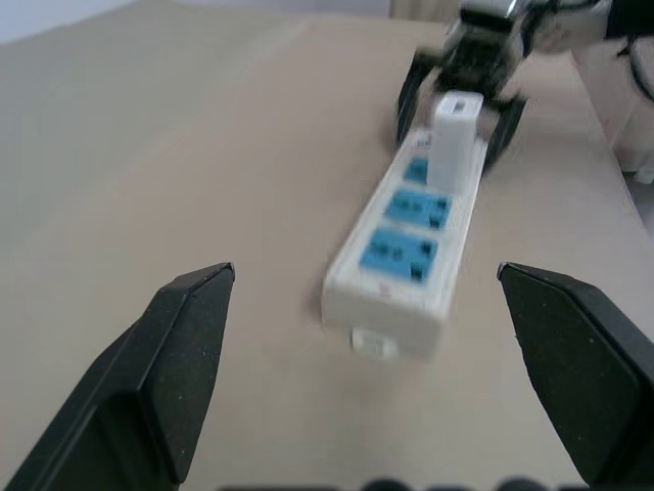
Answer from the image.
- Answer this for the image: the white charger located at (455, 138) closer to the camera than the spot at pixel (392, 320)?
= No.
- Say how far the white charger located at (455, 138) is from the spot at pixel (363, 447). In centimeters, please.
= 16.3
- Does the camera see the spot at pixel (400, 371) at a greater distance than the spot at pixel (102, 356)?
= Yes.
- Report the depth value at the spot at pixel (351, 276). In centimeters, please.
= 19.1
